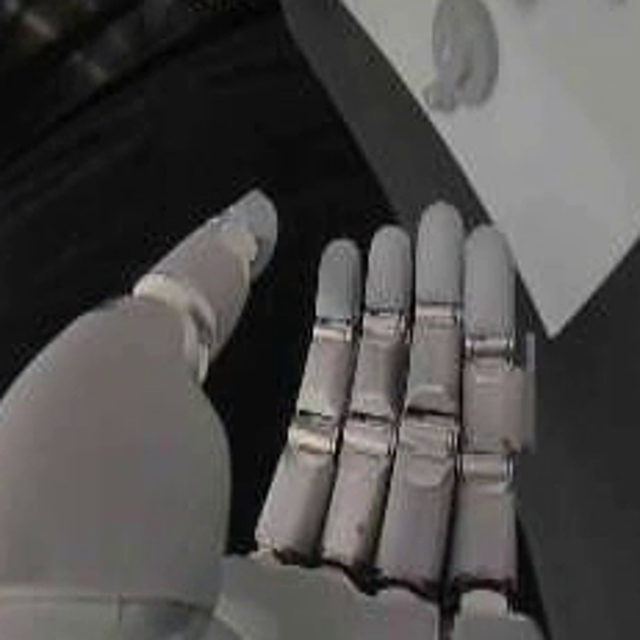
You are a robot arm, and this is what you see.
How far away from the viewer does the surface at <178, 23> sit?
Roughly 38.7 inches.
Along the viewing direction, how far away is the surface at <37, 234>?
Roughly 35.7 inches.
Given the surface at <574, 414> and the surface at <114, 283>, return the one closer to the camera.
The surface at <574, 414>.
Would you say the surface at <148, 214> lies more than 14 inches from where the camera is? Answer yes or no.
Yes.
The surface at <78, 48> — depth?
Roughly 36.9 inches.
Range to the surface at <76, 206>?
Roughly 35.9 inches.
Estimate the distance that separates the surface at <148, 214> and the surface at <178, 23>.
Roughly 21.5 inches.
